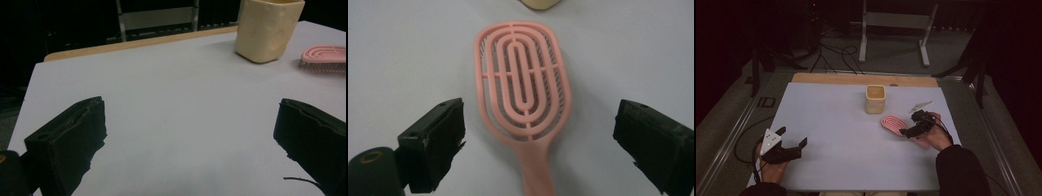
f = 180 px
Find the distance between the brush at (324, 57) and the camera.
~320 mm.
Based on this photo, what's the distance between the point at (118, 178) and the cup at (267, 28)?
~328 mm.
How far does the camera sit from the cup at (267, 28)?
~311 mm.
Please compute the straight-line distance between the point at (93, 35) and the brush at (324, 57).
~1692 mm.
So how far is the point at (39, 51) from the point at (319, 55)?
~1564 mm.
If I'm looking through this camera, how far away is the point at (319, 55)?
~331 mm.
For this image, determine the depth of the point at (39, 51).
~1259 mm.
